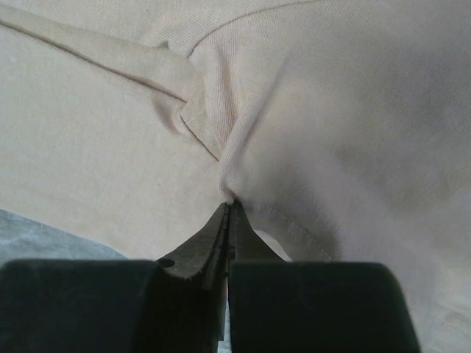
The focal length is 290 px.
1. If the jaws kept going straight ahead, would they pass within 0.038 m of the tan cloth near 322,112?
no
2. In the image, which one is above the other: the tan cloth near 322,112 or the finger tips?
In the image, the tan cloth near 322,112 is above the finger tips.
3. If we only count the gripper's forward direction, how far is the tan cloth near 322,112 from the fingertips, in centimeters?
Roughly 1.2 cm ahead of the tips.
